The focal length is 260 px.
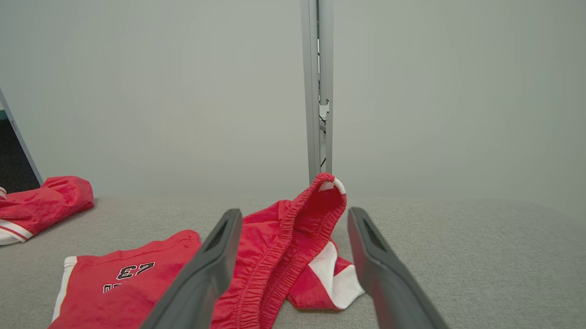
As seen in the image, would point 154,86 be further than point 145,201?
Yes

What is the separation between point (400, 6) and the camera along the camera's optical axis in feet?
1.85

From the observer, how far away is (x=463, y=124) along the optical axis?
63.1 centimetres

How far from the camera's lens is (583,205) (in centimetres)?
65.6

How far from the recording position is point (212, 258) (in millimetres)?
80

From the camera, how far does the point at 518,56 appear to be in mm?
561

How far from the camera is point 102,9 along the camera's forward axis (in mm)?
634

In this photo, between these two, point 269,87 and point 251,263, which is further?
point 269,87

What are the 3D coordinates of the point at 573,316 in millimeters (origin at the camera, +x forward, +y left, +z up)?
(215, -244, -132)

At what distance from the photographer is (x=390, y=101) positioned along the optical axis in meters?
0.64

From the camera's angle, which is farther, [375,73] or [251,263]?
[375,73]

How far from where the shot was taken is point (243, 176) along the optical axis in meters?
0.76

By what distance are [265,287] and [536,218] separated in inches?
15.84

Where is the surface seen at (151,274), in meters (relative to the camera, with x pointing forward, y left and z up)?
(0.238, 0.131, -0.102)

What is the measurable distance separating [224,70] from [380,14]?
1.255 feet

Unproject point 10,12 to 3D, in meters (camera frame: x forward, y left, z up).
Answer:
(0.662, 0.763, 0.411)

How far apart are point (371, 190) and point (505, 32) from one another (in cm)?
46.1

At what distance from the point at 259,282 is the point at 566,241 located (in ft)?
1.26

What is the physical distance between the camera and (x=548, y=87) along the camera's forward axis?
0.57 meters

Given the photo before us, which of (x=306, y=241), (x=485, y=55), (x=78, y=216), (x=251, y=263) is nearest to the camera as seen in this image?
(x=251, y=263)

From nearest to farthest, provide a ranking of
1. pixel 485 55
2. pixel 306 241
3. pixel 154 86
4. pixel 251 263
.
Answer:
pixel 251 263, pixel 306 241, pixel 485 55, pixel 154 86

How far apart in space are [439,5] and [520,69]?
0.23 meters

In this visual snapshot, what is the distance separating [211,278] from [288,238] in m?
0.19
